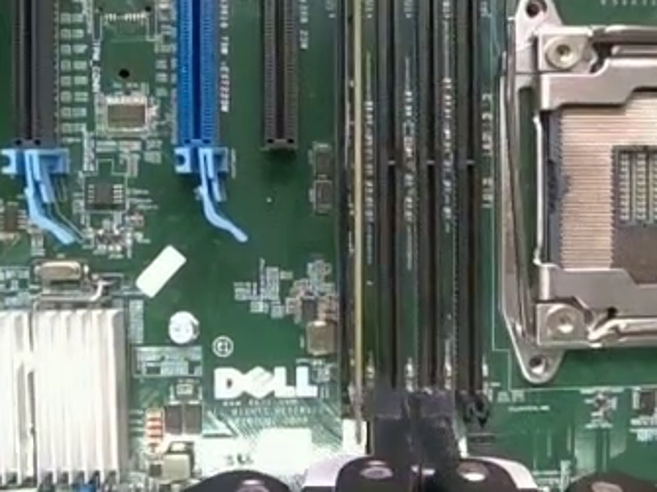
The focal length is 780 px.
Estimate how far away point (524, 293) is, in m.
0.20
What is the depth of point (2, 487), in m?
0.20
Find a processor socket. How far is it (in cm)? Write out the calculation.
Position in the image: (644, 191)
Edges: (638, 28), (644, 345)
Apparent span = sqrt((644 - 638)^2 + (345 - 28)^2) = 317 px
Physical span ≈ 8.4 cm
Depth = focal length * physical span / apparent span = 780 * 8.4 / 317 = 20.7 cm
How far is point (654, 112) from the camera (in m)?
0.20
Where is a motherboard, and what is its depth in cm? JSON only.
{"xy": [124, 34], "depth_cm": 19.9}
